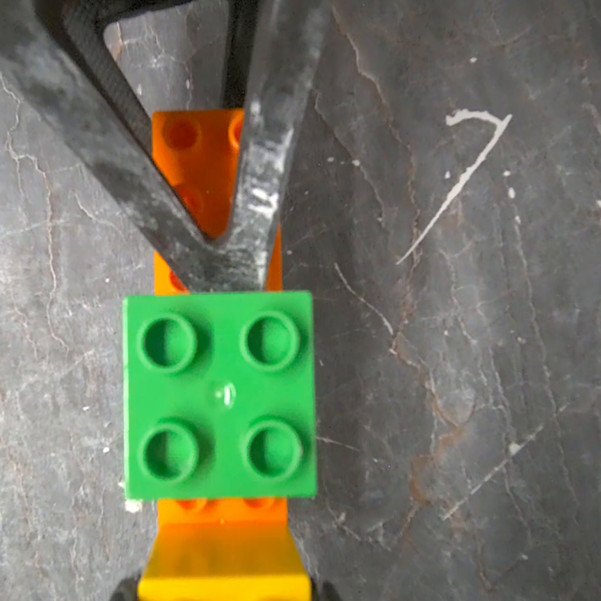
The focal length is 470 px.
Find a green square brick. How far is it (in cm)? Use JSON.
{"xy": [218, 353], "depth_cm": 8.4}
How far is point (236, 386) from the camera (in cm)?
8.4
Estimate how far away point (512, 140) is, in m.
0.178
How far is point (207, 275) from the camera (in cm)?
10.2
